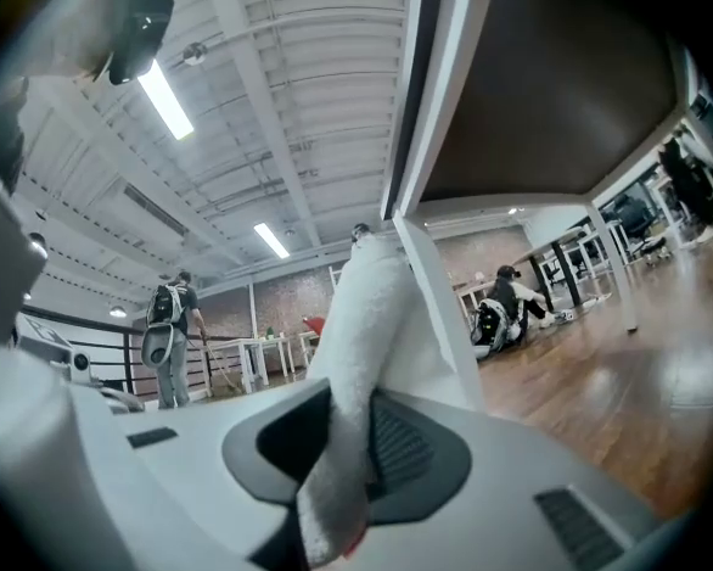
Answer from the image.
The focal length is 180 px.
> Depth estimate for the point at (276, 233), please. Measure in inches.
147.1 inches
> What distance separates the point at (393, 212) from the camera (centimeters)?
42.9 centimeters
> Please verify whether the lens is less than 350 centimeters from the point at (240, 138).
Yes
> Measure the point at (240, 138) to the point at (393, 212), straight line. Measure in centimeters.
256.6 centimeters
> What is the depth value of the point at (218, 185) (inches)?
85.4 inches
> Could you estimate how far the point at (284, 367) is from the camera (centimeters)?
328.1 centimeters
